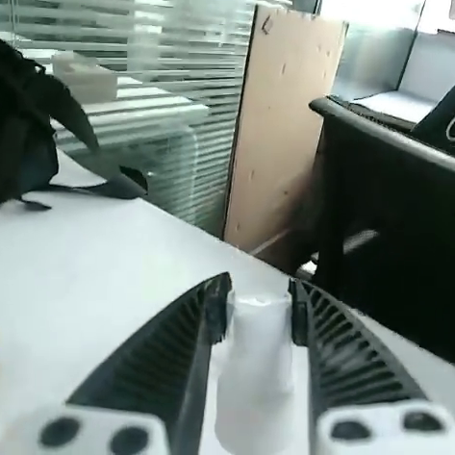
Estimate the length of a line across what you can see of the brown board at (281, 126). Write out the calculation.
Actual size: about 53.3 cm
Opposite edges: (259, 250), (302, 13)
Apparent size = sqrt((302 - 259)^2 + (250 - 13)^2) = 241 px
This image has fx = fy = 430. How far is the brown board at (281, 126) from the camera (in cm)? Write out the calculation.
Depth = focal length * actual size / apparent size = 430 * 53.3 / 241 = 95.1 cm
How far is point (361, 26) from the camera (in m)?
1.187
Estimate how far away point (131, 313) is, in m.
0.380
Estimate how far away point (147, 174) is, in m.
0.845
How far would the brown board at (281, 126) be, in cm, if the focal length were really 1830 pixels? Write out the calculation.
Depth = focal length * actual size / apparent size = 1830 * 53.3 / 241 = 404.7 cm
